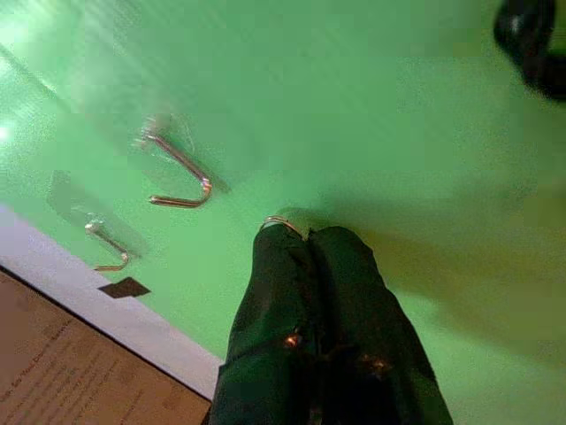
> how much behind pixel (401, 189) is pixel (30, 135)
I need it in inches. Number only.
3
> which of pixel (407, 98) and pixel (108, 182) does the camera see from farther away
pixel (108, 182)
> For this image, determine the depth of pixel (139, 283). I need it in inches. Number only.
10
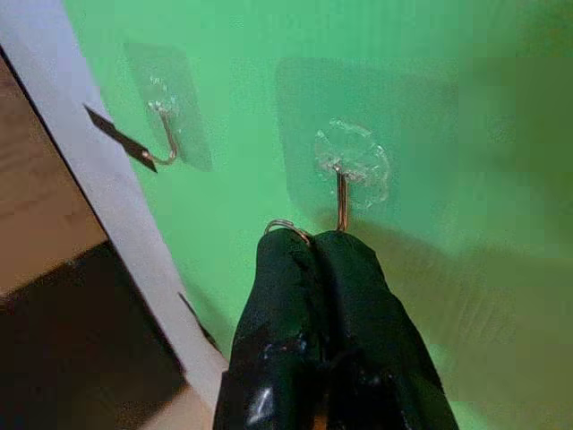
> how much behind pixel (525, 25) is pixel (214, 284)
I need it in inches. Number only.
9
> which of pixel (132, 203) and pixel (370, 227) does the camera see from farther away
pixel (132, 203)
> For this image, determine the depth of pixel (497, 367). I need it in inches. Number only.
4
